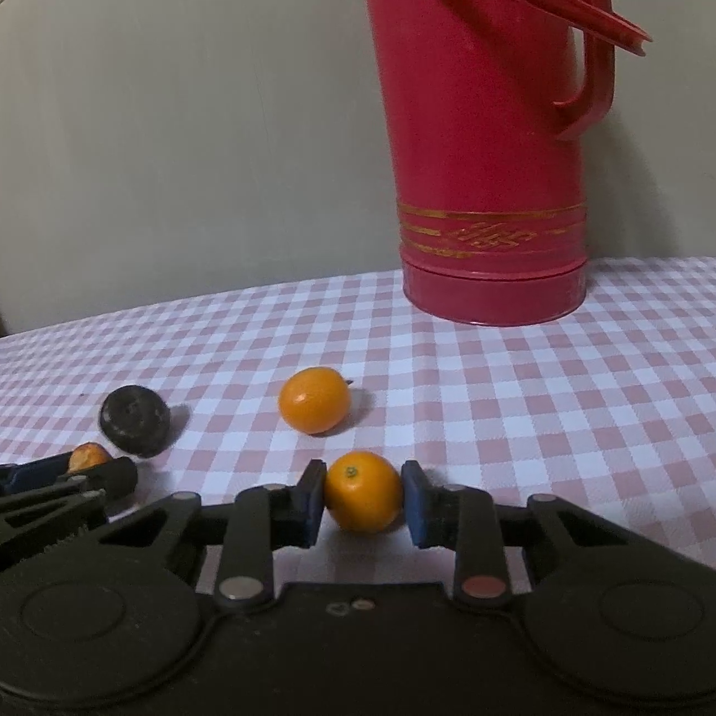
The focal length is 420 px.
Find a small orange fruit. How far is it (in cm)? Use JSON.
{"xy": [363, 487], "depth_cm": 12.3}
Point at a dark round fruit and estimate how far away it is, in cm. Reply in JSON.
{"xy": [135, 417], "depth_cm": 19.8}
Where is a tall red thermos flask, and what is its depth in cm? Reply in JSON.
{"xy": [486, 105], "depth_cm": 19.0}
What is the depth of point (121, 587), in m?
0.05
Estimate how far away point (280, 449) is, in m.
0.20
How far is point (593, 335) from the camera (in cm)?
23.8
